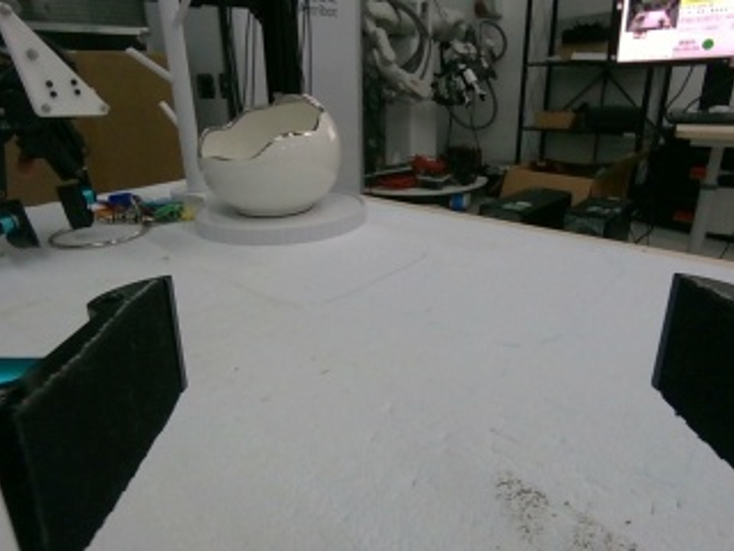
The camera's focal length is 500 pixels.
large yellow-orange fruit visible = no
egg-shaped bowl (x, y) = (x=271, y=154)
